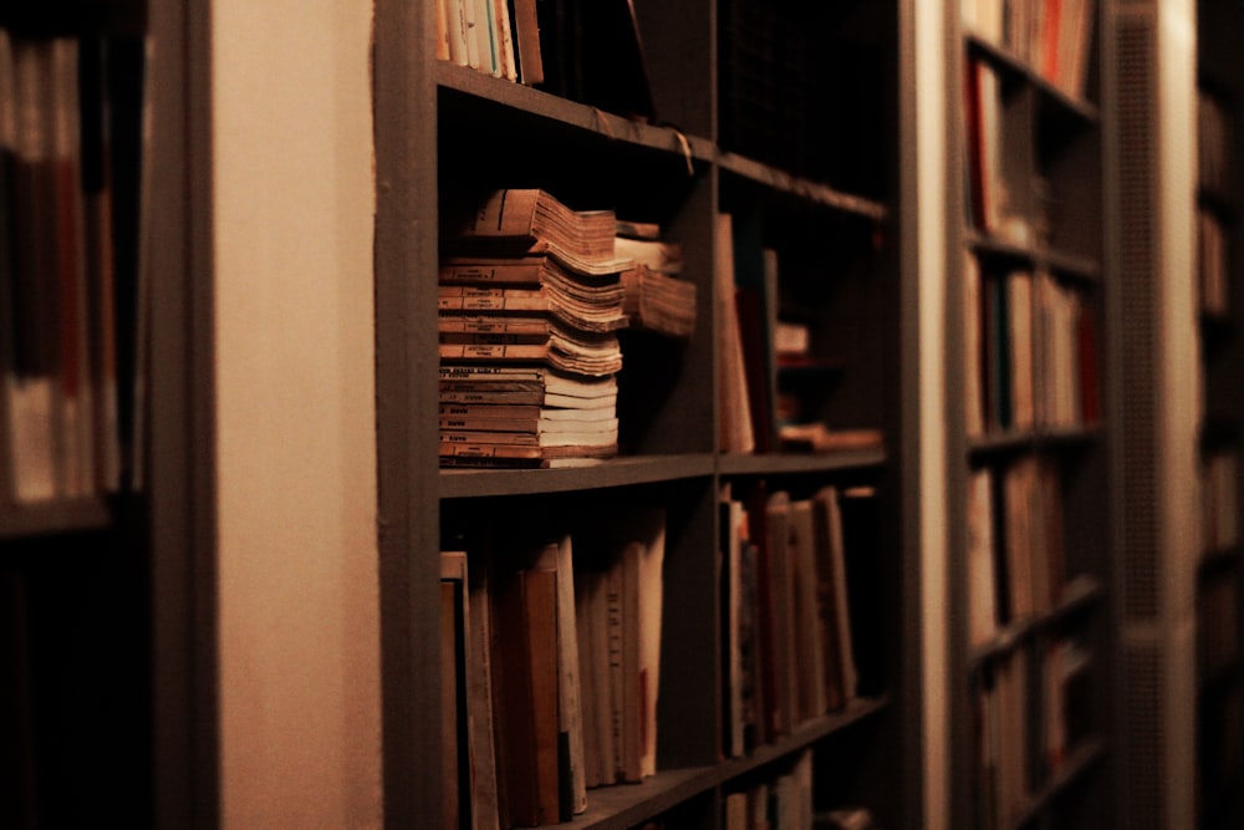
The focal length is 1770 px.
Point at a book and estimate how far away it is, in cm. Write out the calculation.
Position in the image: (625, 635)
Edge pixels: (625, 505), (627, 782)
Apparent size = √((627 − 625)² + (782 − 505)²) = 277 px
True size ≈ 26.2 cm
Depth = focal length × true size / apparent size = 1770 × 26.2 / 277 = 167.4 cm
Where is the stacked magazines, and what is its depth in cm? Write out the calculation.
Position in the image: (530, 334)
Edge pixels: (523, 466), (535, 189)
Apparent size = √((535 − 523)² + (466 − 189)²) = 277 px
True size ≈ 24.1 cm
Depth = focal length × true size / apparent size = 1770 × 24.1 / 277 = 154.0 cm
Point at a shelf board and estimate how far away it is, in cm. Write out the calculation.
Position in the image: (575, 475)
Edge pixels: (440, 488), (712, 466)
Apparent size = √((712 − 440)² + (488 − 466)²) = 273 px
True size ≈ 23.7 cm
Depth = focal length × true size / apparent size = 1770 × 23.7 / 273 = 153.7 cm
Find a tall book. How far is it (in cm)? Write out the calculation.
Position in the image: (567, 680)
Edge pixels: (560, 538), (572, 816)
Apparent size = √((572 − 560)² + (816 − 538)²) = 278 px
True size ≈ 24.5 cm
Depth = focal length × true size / apparent size = 1770 × 24.5 / 278 = 156.0 cm
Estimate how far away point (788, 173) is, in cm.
192.3
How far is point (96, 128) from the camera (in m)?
1.125
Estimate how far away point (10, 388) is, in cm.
109.2
